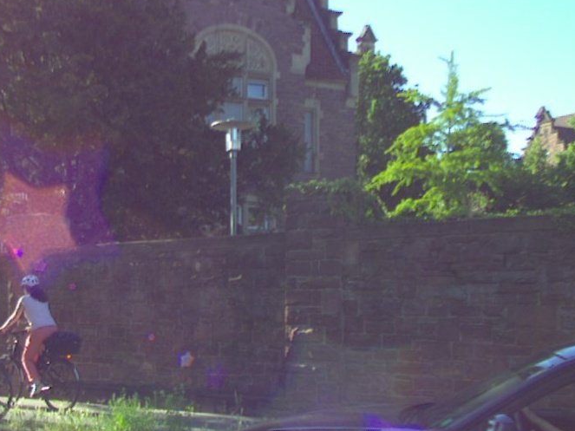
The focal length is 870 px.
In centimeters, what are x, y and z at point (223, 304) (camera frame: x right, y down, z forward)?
(-84, 113, 1137)

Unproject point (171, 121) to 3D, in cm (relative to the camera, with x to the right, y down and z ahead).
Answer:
(-226, -176, 1687)

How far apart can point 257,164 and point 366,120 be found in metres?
61.5

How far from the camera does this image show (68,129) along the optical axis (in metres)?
17.4

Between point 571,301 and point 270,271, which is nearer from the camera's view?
point 571,301

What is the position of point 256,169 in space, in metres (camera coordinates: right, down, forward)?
(-0.75, -0.98, 19.49)

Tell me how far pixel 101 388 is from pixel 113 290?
1386 mm

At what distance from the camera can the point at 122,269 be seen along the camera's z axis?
12.1m

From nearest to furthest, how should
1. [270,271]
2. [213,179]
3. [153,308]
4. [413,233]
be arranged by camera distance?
[413,233], [270,271], [153,308], [213,179]

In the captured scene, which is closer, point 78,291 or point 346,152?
point 78,291

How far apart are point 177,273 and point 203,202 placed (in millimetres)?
11178

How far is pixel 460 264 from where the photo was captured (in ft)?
33.0

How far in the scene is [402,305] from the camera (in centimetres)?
1031

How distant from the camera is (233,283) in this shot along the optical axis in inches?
444

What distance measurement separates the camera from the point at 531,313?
9.70m

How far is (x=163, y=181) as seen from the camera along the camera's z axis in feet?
60.6

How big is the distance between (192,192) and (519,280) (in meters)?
10.7

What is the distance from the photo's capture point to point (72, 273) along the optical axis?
12.5 meters

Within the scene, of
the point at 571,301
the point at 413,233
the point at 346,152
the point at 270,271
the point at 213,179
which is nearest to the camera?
the point at 571,301

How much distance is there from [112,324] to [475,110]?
39.8 meters

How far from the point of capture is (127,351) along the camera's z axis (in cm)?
1193

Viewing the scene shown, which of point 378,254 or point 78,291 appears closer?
point 378,254

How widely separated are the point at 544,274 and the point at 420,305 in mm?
1301
